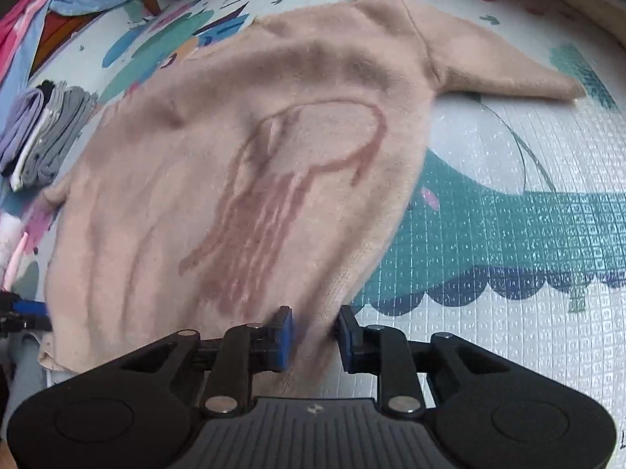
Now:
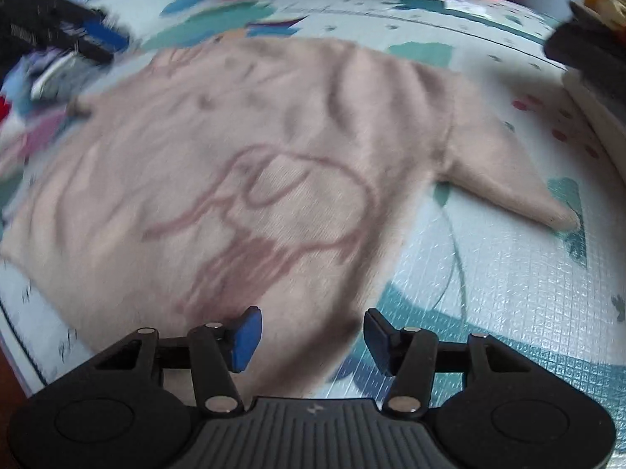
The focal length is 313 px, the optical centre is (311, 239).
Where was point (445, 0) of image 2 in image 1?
out of view
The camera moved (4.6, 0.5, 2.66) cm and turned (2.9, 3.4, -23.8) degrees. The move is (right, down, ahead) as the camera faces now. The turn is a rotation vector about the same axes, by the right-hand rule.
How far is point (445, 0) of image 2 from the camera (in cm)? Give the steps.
Same point in image 1: out of view, so can't triangulate
Depth by eye ≈ 47.9 cm
